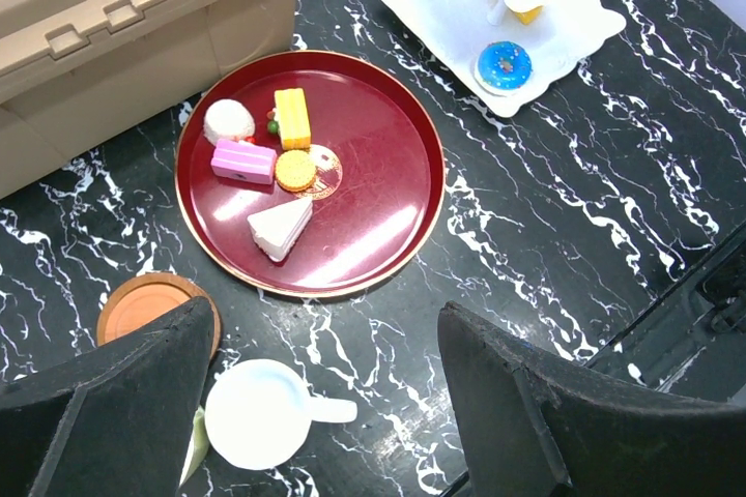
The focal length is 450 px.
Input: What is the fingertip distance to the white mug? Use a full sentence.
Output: Right now, the white mug is 25.5cm from the gripper tips.
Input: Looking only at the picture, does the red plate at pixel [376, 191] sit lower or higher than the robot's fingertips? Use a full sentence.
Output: In the picture, the red plate at pixel [376, 191] appears higher than the robot's fingertips.
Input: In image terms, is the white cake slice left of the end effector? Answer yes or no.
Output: yes
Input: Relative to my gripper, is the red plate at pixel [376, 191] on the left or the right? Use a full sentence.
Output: In this image, the red plate sits on the gripper's right.
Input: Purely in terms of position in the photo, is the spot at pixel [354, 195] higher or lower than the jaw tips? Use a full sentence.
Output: The spot at pixel [354, 195] is higher in the photo.
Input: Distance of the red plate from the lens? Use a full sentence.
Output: The red plate sits 52.1cm from the camera.
